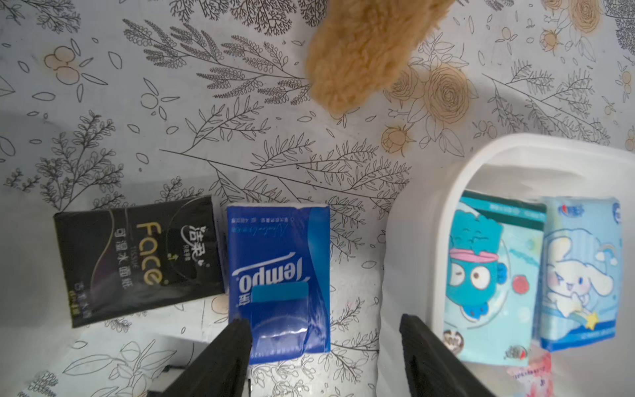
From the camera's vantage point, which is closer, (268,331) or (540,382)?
(268,331)

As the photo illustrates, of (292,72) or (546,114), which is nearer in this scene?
(292,72)

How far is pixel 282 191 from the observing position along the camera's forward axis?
0.139 meters

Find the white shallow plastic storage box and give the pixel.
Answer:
[412,212]

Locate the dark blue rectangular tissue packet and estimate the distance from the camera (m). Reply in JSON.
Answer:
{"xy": [278, 275], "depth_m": 0.109}

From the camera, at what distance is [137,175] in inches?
4.76

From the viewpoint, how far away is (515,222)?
10.3cm

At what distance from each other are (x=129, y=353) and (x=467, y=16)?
0.306m

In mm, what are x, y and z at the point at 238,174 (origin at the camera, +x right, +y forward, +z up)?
(-49, 133, 14)

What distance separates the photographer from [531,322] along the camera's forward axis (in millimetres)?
104

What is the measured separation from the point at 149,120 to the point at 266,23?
0.086 metres

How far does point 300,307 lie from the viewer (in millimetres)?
112

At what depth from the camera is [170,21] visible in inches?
4.90

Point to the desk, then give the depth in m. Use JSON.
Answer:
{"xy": [275, 154], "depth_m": 0.138}

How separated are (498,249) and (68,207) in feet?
0.689

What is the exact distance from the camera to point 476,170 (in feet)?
0.305

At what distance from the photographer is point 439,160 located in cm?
16.6

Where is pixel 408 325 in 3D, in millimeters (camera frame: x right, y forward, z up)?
(33, 85, -45)

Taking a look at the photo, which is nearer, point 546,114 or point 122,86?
point 122,86

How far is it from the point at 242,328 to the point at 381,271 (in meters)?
0.098
